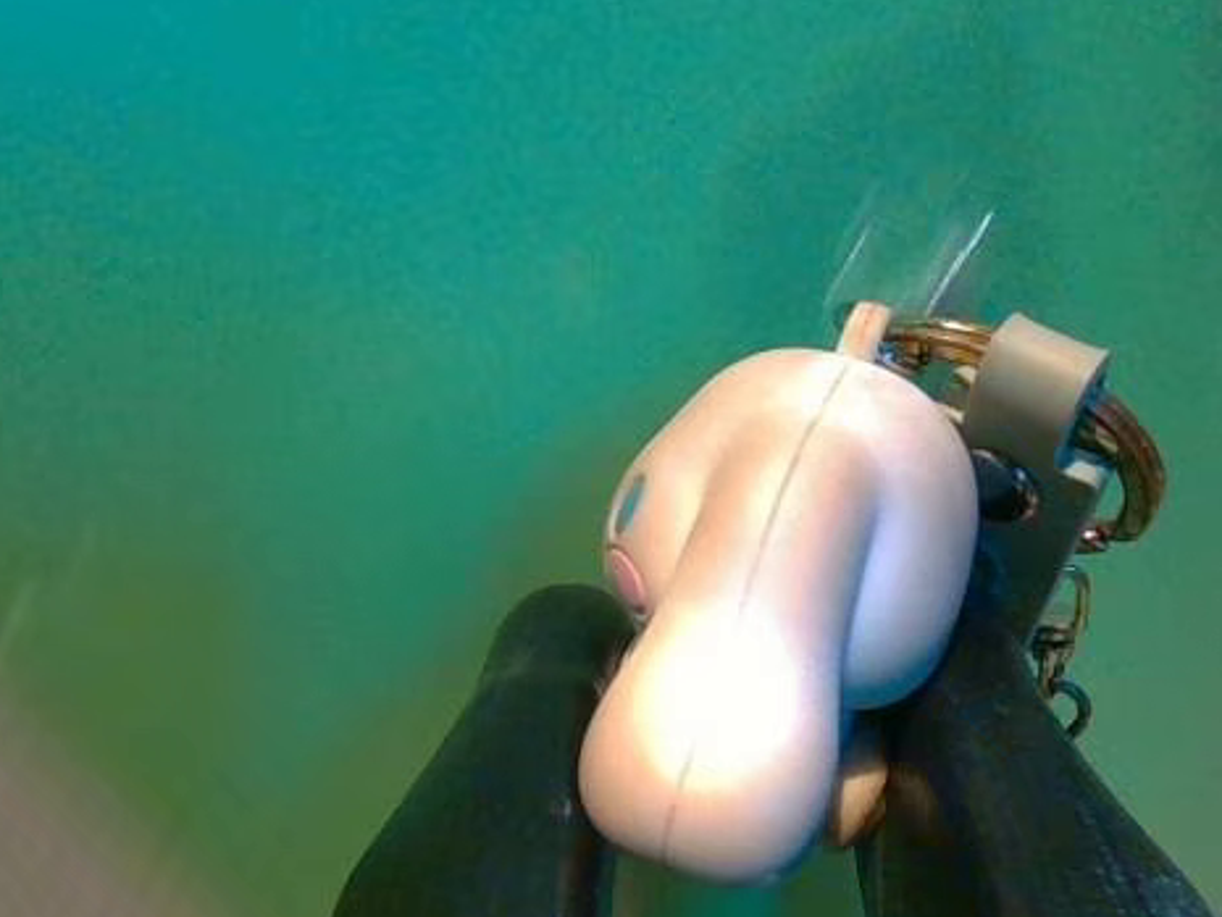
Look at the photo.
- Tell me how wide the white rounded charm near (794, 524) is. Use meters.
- 0.025 m
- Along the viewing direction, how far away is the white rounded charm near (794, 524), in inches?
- 2.8 in
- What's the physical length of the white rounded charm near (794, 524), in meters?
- 0.038 m
